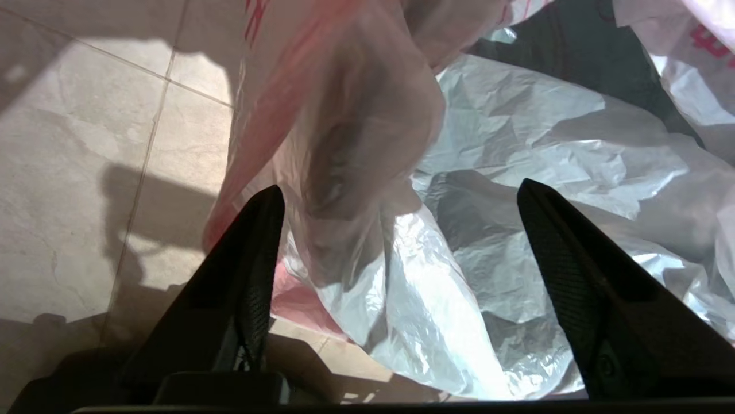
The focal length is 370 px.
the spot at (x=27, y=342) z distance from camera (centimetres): 49.0
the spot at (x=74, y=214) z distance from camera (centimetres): 40.4
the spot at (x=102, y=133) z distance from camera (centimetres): 36.1
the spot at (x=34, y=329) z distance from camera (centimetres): 48.1
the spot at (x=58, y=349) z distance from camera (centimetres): 50.4
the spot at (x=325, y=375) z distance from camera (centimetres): 63.5
